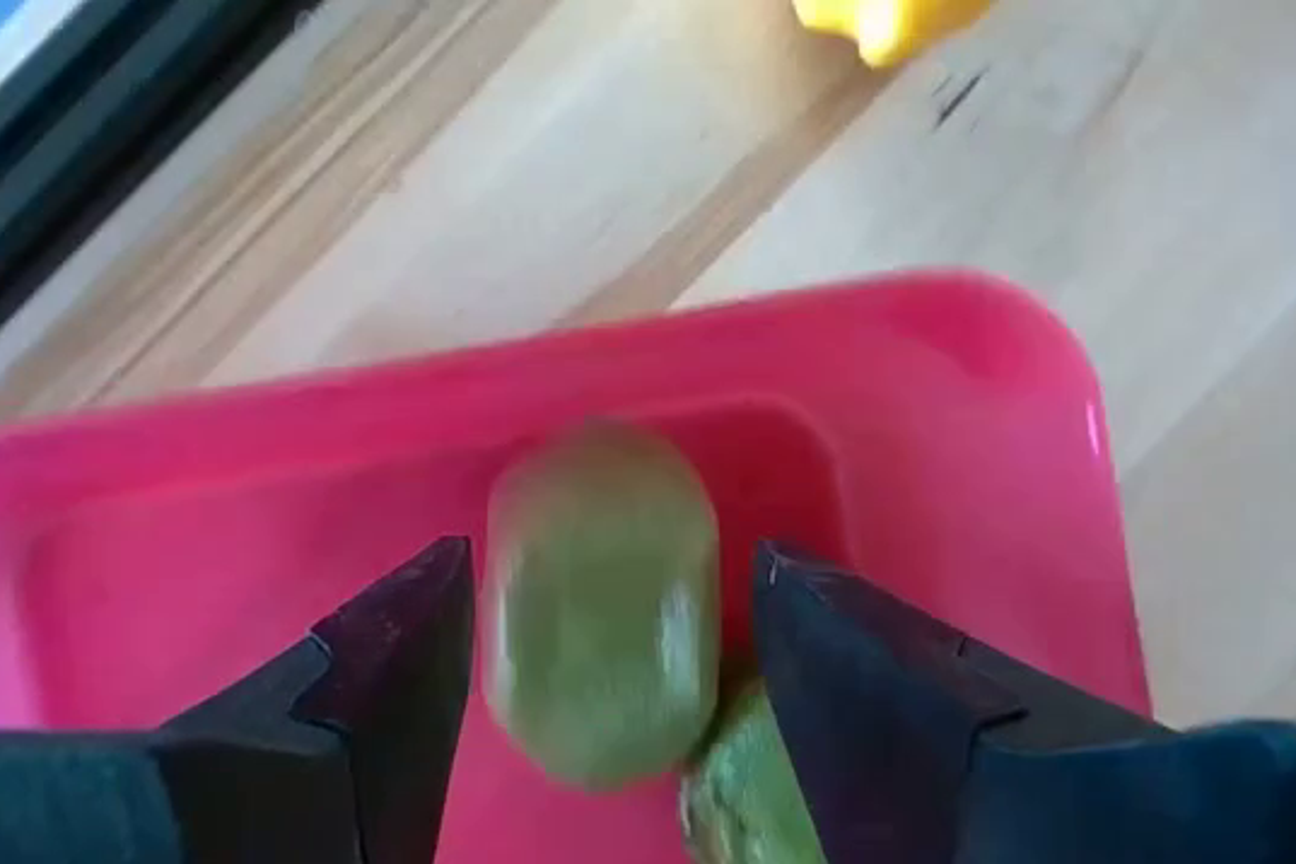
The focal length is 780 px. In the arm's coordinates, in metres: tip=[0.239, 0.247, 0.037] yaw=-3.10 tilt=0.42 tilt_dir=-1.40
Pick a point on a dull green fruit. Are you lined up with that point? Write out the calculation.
Dull green fruit: at (602, 604)
Spot straight below the gripper: (622, 574)
Error right in the picture ≈ -0.003 m
Error up in the picture ≈ -0.005 m
Picture right, in the arm's axes = (cos(yaw), sin(yaw)) = (cos(-3.10), sin(-3.10)) = (-0.999, -0.042)
Picture up, in the arm's axes = (-sin(yaw), cos(yaw)) = (0.042, -0.999)
Move = error right × picture right + error up × picture up = -0.003 × (-0.999, -0.042) + (-0.005) × (0.042, -0.999) = (0.003, 0.005) m
Goal = tip + move = (0.239, 0.247) + (0.003, 0.005) = (0.242, 0.252) m
Distance to move = √(0.003² + 0.005²) = 0.006 m
Lined up (within 0.02 m)? 0.006 < 0.02, so yes
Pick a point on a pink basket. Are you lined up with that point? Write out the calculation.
Pink basket: at (935, 387)
Spot straight below the gripper: (622, 574)
Error right in the picture ≈ 0.062 m
Error up in the picture ≈ 0.031 m
Picture right, in the arm's axes = (cos(yaw), sin(yaw)) = (cos(-3.10), sin(-3.10)) = (-0.999, -0.042)
Picture up, in the arm's axes = (-sin(yaw), cos(yaw)) = (0.042, -0.999)
Move = error right × picture right + error up × picture up = 0.062 × (-0.999, -0.042) + 0.031 × (0.042, -0.999) = (-0.061, -0.034) m
Goal = tip + move = (0.239, 0.247) + (-0.061, -0.034) = (0.178, 0.213) m
Distance to move = √((-0.061)² + (-0.034)²) = 0.070 m
Lined up (within 0.02 m)? 0.070 ≥ 0.02, so no
